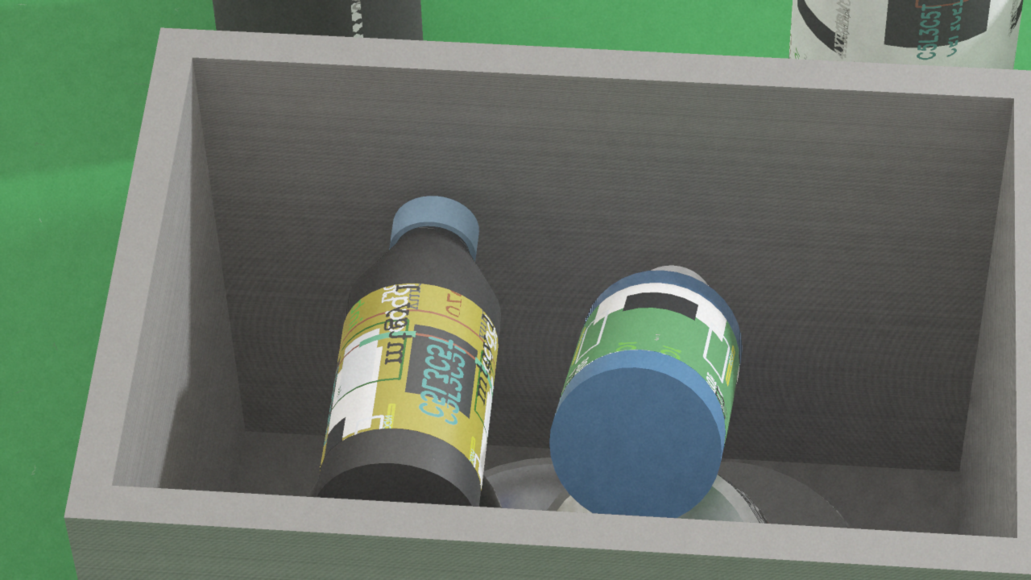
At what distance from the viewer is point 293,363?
128.0 cm

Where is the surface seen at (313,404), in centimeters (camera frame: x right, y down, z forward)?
(-7.7, 4.4, 130.0)

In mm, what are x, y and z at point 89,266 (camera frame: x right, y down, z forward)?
(-172, -10, 1373)

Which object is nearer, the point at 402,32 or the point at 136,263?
the point at 136,263

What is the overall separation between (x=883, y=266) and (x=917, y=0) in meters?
0.110

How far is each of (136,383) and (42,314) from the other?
29.4 cm

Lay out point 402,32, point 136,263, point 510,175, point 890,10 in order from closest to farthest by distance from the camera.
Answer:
point 136,263 < point 510,175 < point 890,10 < point 402,32

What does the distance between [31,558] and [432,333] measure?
9.95 inches

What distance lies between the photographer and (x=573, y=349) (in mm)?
1259

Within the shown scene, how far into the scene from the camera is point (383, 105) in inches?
45.60

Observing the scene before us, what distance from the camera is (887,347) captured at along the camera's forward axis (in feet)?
4.075

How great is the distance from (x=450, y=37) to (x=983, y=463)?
1.204 feet

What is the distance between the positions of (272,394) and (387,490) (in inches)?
9.00

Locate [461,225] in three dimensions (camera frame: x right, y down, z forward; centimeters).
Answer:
(-1.9, -2.2, 116.6)

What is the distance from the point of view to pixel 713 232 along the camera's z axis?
47.15 inches

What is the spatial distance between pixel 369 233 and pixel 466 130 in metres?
0.069

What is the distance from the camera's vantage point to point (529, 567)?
103.4cm

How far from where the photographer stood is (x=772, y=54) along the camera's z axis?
1.436 m

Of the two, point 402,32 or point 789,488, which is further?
point 402,32

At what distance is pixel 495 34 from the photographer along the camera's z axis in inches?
56.93

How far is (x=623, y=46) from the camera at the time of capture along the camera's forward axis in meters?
1.440

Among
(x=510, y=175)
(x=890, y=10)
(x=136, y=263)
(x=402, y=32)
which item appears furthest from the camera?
(x=402, y=32)
